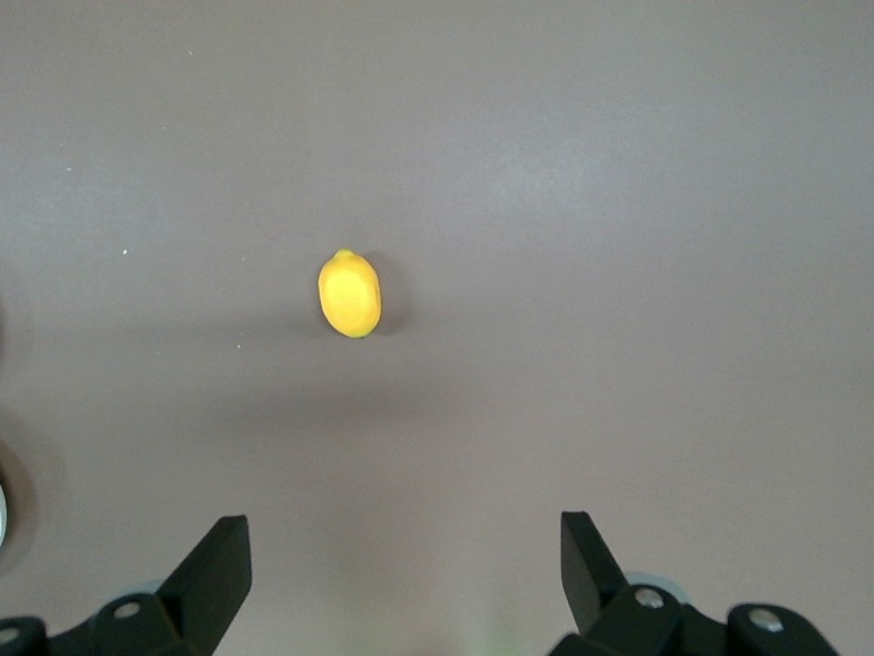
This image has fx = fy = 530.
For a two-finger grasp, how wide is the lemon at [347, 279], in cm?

I'd put it at 6.0 cm.

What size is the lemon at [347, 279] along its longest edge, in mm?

around 90 mm

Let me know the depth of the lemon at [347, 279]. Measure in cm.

Looks like 51.9 cm.

